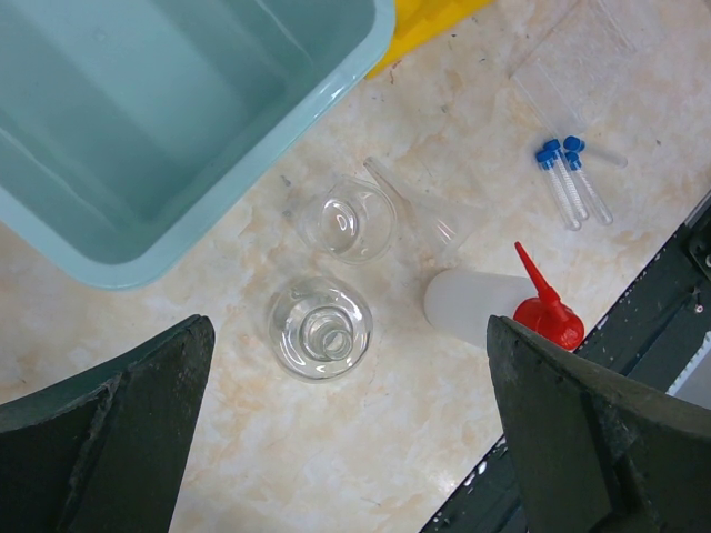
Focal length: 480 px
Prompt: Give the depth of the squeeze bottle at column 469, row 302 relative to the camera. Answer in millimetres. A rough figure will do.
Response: roughly 363 mm

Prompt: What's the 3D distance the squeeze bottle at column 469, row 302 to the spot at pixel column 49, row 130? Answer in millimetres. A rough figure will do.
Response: roughly 324 mm

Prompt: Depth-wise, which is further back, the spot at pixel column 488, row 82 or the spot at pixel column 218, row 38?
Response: the spot at pixel column 488, row 82

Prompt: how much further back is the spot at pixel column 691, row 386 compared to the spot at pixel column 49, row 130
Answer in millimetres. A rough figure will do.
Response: roughly 197 mm

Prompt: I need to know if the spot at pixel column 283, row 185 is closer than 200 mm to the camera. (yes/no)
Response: no

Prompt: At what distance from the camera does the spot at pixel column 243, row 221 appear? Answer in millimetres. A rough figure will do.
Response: roughly 373 mm

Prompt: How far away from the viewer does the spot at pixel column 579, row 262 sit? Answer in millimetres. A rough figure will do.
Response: roughly 473 mm

